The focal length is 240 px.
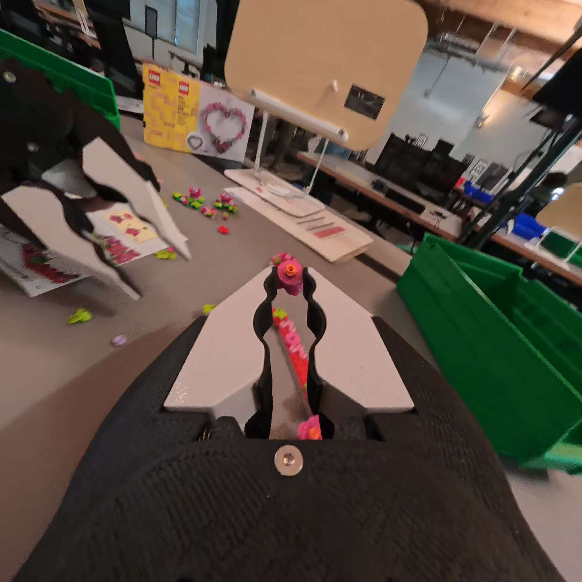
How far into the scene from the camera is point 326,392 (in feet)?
0.228

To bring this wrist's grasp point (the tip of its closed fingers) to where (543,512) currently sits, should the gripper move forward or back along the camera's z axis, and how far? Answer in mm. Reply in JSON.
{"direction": "forward", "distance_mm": 64}

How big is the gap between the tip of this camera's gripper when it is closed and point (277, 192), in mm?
474

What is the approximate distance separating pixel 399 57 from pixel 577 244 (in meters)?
1.543

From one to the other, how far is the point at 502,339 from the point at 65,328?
394mm

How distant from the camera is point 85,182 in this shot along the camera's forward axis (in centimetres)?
20.1

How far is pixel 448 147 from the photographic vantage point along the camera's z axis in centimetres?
445.6

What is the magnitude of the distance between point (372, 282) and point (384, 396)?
37.9 centimetres

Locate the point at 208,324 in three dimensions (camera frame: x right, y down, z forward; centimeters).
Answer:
(-3.1, 1.3, 9.2)

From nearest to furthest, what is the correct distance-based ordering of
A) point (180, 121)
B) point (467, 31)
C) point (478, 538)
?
point (478, 538) < point (180, 121) < point (467, 31)

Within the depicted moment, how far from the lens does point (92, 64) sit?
8.731 ft

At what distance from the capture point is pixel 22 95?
0.158m

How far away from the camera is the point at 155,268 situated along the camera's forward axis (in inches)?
10.88

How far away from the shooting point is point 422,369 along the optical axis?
0.243 ft

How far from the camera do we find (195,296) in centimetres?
26.7

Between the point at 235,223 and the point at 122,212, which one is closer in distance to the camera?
the point at 122,212

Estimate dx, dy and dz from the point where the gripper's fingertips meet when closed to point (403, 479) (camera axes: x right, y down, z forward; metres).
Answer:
(0.022, 0.050, -0.106)

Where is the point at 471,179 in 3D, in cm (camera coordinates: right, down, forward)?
(351.8, -217.7, 475.9)

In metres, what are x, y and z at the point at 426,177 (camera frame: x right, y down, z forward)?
(1.640, -1.366, 2.945)

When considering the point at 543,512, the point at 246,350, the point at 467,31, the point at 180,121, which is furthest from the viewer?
the point at 467,31

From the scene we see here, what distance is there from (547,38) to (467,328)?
23.359 feet

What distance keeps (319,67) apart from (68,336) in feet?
1.920

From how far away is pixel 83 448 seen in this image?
0.482 ft

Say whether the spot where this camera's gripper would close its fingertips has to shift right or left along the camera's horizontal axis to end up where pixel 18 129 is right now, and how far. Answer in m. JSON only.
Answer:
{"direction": "left", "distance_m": 0.176}

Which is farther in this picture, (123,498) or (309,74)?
(309,74)

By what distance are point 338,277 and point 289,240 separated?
0.374 ft

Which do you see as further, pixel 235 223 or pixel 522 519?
pixel 235 223
